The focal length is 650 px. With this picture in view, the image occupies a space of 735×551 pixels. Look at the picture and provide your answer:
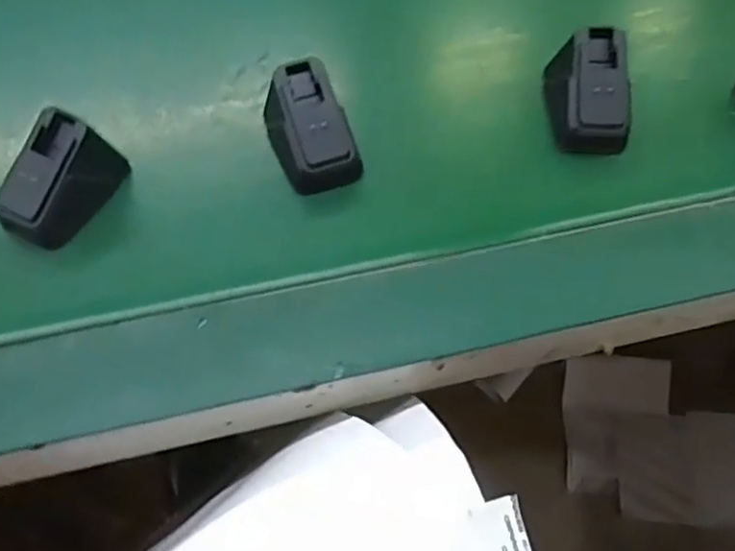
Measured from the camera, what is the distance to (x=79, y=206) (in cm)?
34.0

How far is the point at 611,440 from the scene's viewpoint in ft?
3.35

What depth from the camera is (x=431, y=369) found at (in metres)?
0.33

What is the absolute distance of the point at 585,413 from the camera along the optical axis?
103.7 centimetres

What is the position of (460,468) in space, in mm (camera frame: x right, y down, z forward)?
(44, 92, 313)

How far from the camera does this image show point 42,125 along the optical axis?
33.1 centimetres

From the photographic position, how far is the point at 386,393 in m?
0.33

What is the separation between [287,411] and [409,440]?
0.06 metres

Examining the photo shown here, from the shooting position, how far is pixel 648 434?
1.02 meters

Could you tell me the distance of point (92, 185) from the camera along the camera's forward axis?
0.35 meters

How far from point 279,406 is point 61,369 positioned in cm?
10.5

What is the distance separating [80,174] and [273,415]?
162 mm

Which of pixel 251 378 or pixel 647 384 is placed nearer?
pixel 251 378

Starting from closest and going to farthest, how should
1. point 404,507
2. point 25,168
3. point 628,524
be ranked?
1. point 404,507
2. point 25,168
3. point 628,524

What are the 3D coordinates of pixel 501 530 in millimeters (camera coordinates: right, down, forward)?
(62, 120, 309)

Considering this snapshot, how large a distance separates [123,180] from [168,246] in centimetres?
4.5

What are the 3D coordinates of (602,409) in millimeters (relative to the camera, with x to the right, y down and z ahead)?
(367, 210, 1035)

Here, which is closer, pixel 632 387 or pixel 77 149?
pixel 77 149

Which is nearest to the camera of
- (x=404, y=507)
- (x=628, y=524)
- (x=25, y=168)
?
(x=404, y=507)

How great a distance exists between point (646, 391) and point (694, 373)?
0.07 meters

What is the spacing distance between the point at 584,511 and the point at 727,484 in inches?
8.79

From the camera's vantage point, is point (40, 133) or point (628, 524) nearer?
point (40, 133)

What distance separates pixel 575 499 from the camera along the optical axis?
988mm
